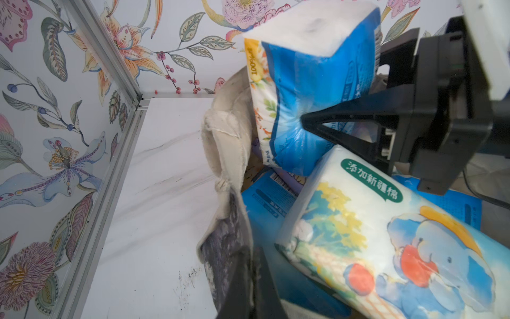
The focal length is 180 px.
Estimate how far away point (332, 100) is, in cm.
13.3
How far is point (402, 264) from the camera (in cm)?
10.3
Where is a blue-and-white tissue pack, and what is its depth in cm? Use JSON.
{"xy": [312, 51], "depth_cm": 10.7}
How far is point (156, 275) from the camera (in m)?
0.33
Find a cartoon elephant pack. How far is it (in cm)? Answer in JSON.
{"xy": [445, 281], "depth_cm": 10.0}
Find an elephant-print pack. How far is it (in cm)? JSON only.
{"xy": [402, 261], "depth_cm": 10.3}
